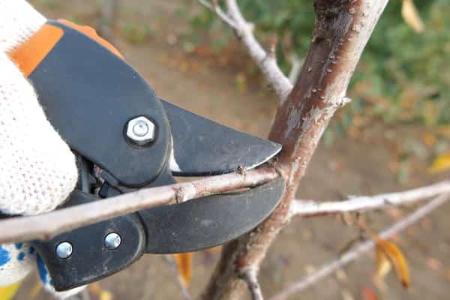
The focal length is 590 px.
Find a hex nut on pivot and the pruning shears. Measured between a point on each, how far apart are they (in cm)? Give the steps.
Hex nut on pivot: at (140, 130), depth ~ 22.1 cm
Pruning shears: at (134, 157), depth ~ 22.2 cm
Gap in the image plane ~ 1.0 cm
Depth gap = 22.2 - 22.1 = 0.1 cm
Distance = sqrt(gap in the image plane**2 + depth gap**2) = sqrt(1.0**2 + 0.1**2) = 1.0 cm
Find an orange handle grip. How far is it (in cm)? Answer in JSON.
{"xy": [48, 43], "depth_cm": 23.1}
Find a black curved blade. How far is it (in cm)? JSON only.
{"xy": [210, 219], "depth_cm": 21.4}
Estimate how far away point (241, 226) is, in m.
0.214
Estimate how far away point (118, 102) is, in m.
0.226
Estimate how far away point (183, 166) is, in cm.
22.6
